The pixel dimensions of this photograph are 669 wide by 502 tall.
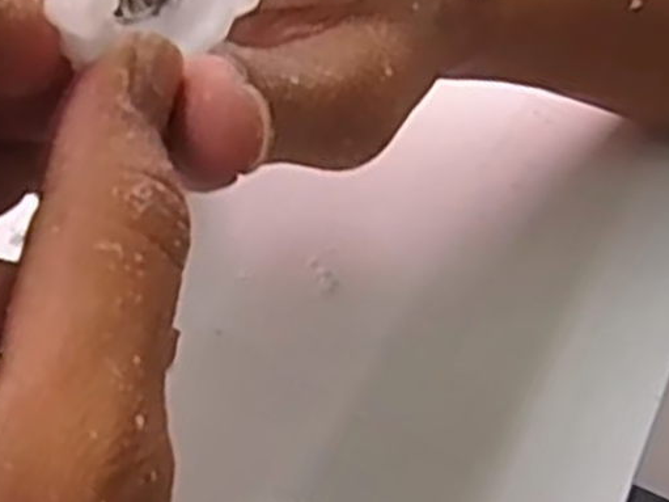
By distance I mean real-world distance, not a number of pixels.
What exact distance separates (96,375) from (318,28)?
105 millimetres

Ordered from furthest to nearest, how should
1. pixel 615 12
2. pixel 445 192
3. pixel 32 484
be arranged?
1. pixel 445 192
2. pixel 615 12
3. pixel 32 484

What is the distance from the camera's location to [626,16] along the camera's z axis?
278 mm

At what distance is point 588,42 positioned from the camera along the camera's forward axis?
28.0cm

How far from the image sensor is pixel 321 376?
26.8 centimetres

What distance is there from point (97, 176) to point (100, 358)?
0.083ft

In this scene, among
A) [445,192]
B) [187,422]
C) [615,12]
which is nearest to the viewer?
[187,422]

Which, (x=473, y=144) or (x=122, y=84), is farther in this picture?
(x=473, y=144)

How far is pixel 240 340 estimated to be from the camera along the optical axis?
0.269m

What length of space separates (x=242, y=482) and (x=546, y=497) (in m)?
0.077

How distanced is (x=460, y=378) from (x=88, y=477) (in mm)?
174

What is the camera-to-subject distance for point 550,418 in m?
0.279

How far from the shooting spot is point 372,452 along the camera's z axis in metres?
0.258

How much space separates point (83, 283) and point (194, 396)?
5.05 inches

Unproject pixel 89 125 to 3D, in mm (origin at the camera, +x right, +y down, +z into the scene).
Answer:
(-34, -18, 138)

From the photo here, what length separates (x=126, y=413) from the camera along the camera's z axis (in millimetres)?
124

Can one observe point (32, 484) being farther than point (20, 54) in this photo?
No

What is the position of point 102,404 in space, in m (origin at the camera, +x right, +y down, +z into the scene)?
(-0.029, 0.019, 0.123)

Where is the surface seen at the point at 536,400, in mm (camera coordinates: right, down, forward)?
(52, 40, 282)

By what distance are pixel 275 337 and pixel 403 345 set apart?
35 mm

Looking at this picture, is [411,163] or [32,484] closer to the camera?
[32,484]

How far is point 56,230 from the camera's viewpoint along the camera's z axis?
13.2cm

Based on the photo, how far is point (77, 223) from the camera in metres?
0.132
